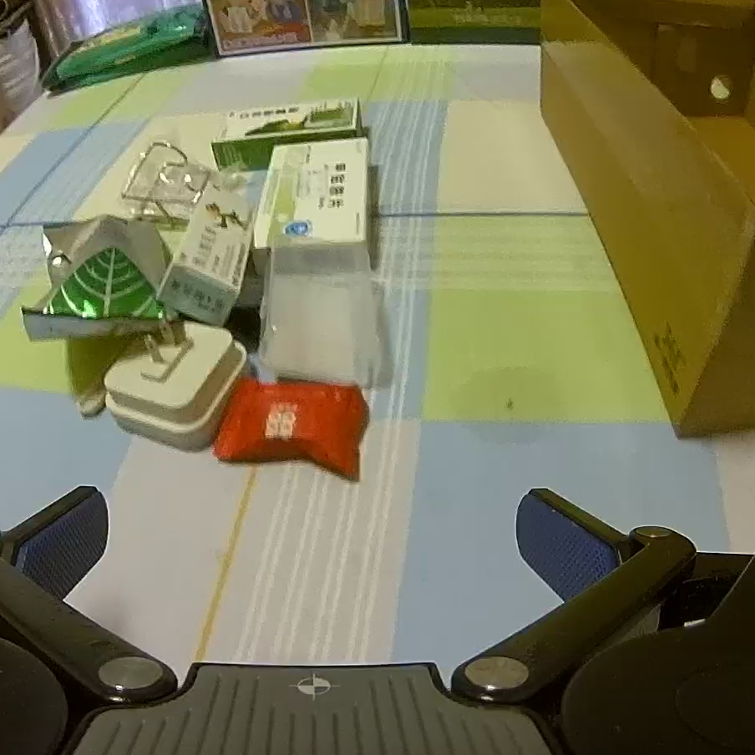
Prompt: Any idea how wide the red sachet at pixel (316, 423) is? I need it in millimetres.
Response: 37 mm.

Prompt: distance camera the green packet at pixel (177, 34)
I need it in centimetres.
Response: 66 cm.

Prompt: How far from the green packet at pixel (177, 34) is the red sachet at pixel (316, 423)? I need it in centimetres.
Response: 56 cm.

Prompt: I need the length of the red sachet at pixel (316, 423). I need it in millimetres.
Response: 67 mm.

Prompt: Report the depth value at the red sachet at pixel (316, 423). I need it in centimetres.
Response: 29 cm.

